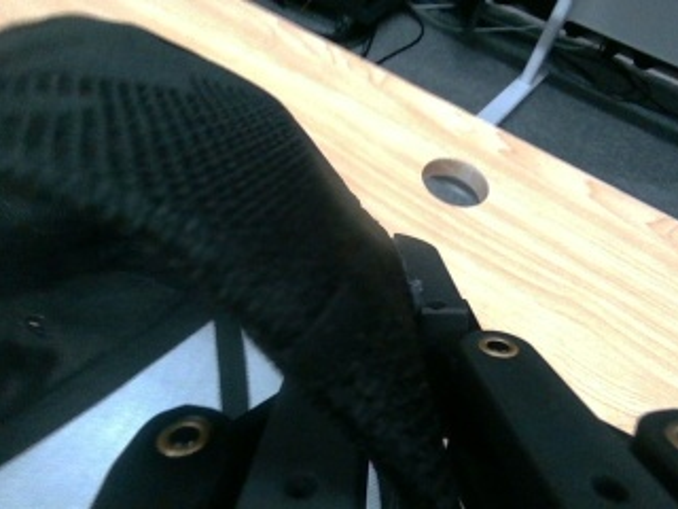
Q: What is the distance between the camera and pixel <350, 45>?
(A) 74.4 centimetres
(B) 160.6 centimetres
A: (B) 160.6 centimetres
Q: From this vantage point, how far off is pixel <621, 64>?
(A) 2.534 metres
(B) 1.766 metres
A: (B) 1.766 metres
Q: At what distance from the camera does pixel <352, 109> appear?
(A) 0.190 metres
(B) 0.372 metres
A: (B) 0.372 metres
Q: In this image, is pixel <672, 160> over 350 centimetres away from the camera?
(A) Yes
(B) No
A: (B) No
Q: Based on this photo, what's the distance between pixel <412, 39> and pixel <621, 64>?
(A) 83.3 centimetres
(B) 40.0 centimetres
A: (A) 83.3 centimetres
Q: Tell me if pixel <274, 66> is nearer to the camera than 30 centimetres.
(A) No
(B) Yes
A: (A) No
